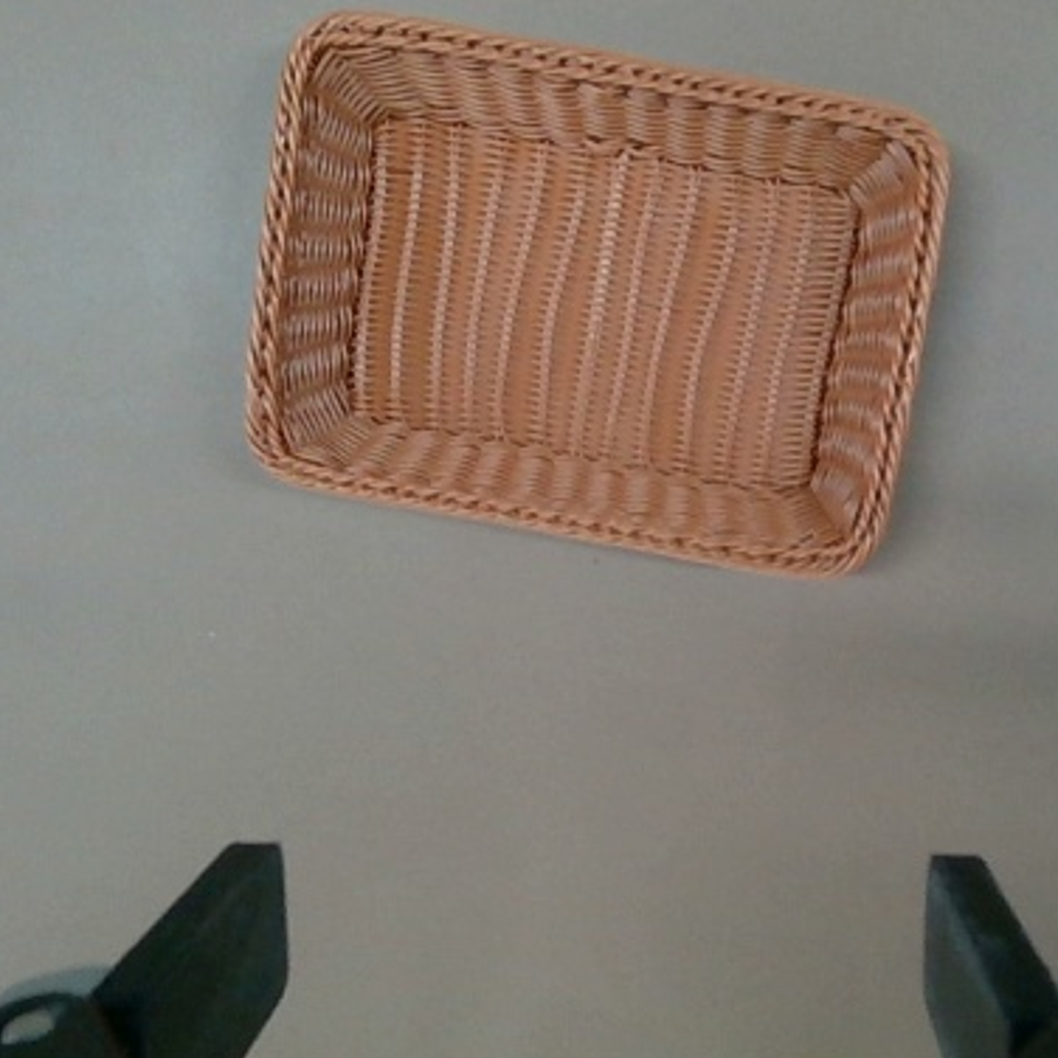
The brown basket appears at a camera distance of 0.622 m.
The longest visible dimension of the brown basket is 0.346 m.
The width across the brown basket works out to 0.244 m.
